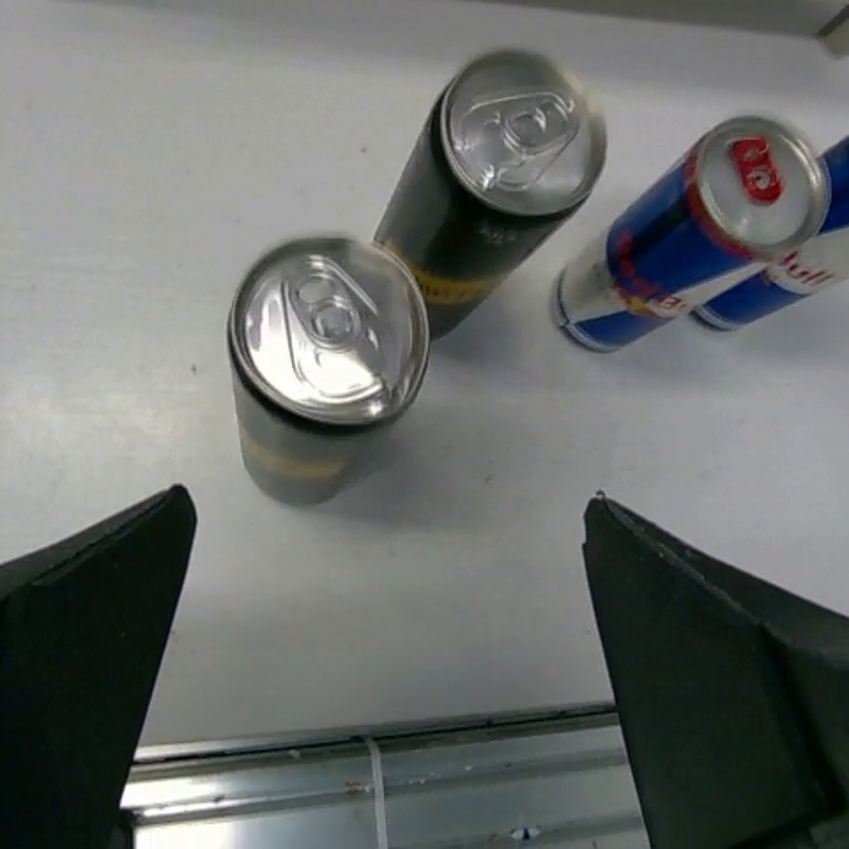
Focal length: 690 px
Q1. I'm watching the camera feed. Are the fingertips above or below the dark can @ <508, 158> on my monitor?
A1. below

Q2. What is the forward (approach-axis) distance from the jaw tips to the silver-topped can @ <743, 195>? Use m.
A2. 0.134 meters

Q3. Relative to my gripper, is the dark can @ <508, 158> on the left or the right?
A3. right

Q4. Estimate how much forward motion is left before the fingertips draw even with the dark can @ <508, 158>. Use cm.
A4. 11.2 centimeters

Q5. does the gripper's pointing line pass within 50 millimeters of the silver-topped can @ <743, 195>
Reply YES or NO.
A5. NO

